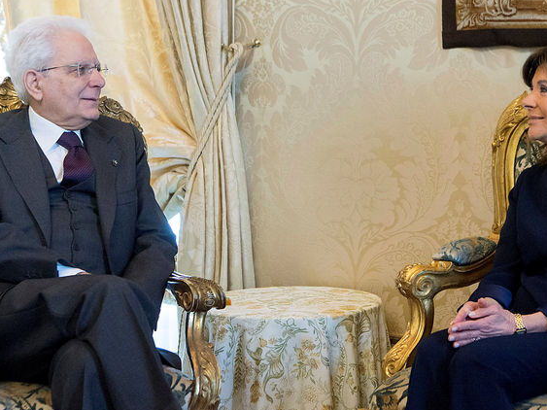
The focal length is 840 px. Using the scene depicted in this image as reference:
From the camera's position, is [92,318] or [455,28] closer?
[92,318]

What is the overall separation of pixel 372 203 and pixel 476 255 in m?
1.04

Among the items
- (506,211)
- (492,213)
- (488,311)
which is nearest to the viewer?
(488,311)

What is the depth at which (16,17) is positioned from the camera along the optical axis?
4163mm

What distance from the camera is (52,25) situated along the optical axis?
2820 millimetres

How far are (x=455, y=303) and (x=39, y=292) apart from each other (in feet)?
5.81

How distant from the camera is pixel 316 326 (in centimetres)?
293

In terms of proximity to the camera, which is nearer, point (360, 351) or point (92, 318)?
point (92, 318)

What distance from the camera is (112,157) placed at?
278 centimetres

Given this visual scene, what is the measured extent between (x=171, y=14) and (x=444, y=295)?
181 cm

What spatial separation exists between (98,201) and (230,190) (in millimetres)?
1211

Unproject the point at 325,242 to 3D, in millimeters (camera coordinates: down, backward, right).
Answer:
(169, -3779, 237)

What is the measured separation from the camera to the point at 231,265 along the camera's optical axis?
12.5 feet

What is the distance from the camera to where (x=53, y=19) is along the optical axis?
2834mm

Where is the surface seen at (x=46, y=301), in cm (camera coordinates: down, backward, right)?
(26, -228, -61)

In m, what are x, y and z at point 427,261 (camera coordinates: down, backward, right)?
(0.24, -3.48, 0.64)

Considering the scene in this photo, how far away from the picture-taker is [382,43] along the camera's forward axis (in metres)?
3.55

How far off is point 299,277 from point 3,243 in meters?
1.70

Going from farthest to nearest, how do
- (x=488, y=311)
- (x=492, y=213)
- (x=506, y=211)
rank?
(x=492, y=213) → (x=506, y=211) → (x=488, y=311)

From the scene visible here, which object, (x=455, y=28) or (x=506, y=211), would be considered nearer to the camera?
(x=506, y=211)

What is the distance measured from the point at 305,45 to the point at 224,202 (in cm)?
80

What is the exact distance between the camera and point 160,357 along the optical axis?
249 cm

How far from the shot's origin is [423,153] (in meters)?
3.49
